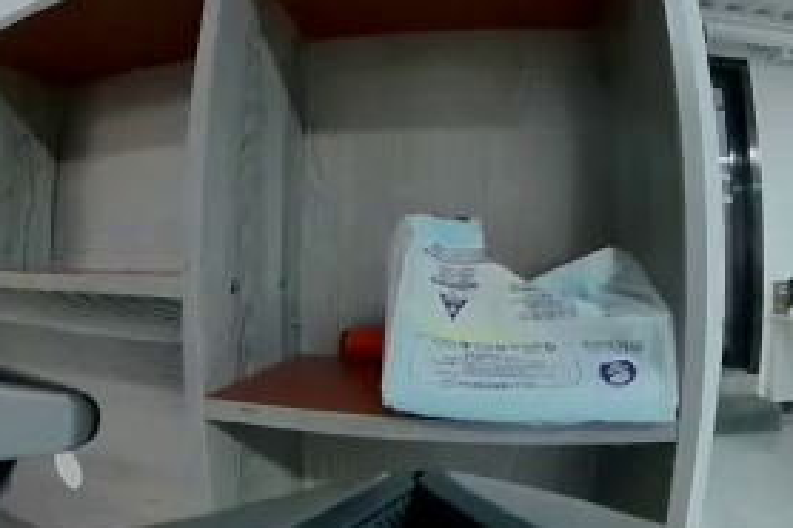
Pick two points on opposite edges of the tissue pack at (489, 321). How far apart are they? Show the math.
Physical span ~ 13.2 cm
Edges: (385, 315), (675, 334)
Apparent span = sqrt((675 - 385)**2 + (334 - 315)**2) = 291 px
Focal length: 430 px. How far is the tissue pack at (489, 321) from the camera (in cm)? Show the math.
Depth = focal length * physical span / apparent span = 430 * 13.2 / 291 = 19.5 cm
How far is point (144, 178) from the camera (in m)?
0.360
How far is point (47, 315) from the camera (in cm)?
37.5
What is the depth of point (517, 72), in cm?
31.5
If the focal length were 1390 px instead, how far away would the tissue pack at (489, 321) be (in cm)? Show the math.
Depth = focal length * physical span / apparent span = 1390 * 13.2 / 291 = 63.1 cm
